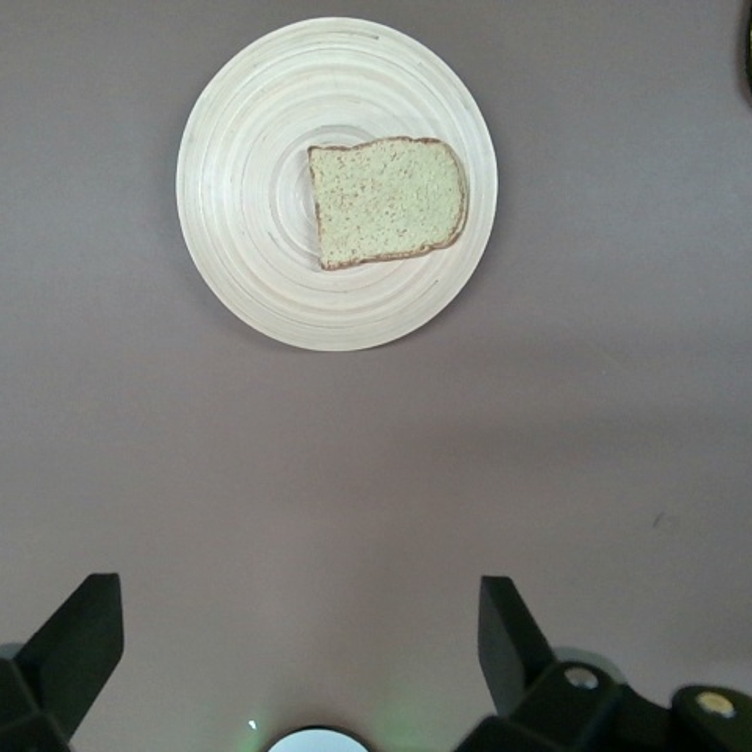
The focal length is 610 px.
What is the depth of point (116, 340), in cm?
63.7
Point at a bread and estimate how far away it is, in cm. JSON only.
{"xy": [387, 195], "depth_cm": 57.6}
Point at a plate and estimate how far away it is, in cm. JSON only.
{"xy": [325, 82], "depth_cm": 57.3}
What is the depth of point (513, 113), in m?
0.594
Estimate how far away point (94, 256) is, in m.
0.623
